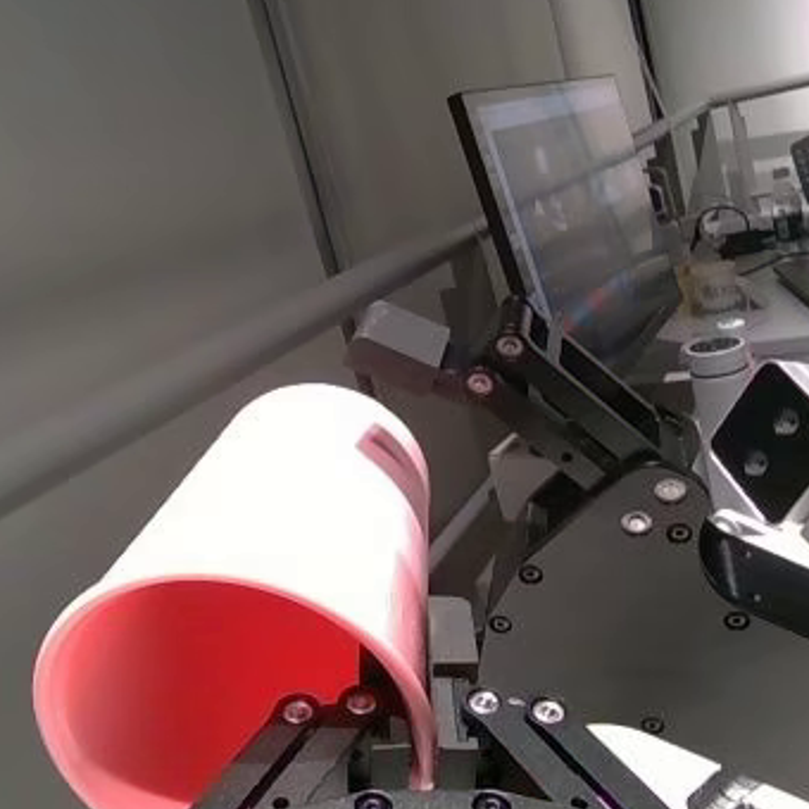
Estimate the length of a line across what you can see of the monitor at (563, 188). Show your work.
Actual span ~ 35.6 cm
Opposite edges: (530, 87), (621, 366)
Span in the image = sqrt((621 - 530)**2 + (366 - 87)**2) = 293 px
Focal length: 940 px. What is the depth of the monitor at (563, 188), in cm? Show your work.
Depth = focal length * actual span / span in the image = 940 * 35.6 / 293 = 114.2 cm
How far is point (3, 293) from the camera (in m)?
0.863
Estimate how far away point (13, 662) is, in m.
0.823
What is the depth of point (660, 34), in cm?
322.7
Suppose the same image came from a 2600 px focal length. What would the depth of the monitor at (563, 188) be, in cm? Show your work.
Depth = focal length * actual span / span in the image = 2600 * 35.6 / 293 = 315.9 cm
